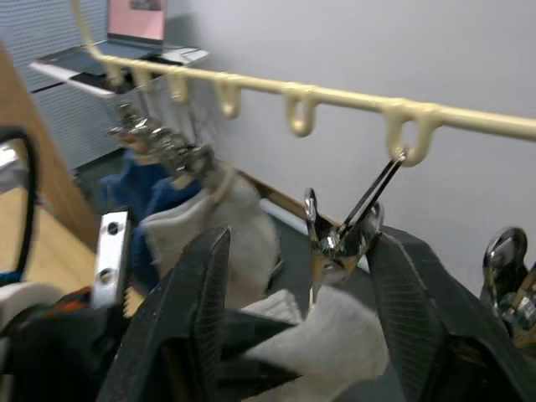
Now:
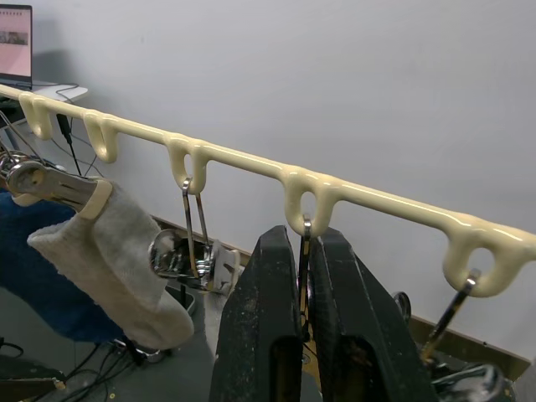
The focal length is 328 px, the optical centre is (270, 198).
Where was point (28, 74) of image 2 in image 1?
[160, 37]
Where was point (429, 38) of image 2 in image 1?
out of view
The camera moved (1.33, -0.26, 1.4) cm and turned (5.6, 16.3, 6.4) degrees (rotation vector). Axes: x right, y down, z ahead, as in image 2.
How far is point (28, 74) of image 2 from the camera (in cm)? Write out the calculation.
Match in image 1: (160, 37)
Lens distortion: small
Without the rotation = (160, 37) rotated by (-5.6, -16.3, -6.4) degrees = (31, 73)
Parallax in x = 31 - 28 = 3 px, too small to triangulate
Depth by eye ~ 95.6 cm
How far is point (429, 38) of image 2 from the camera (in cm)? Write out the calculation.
Match in image 1: out of view, so can't triangulate
Depth by eye ~ 64.1 cm
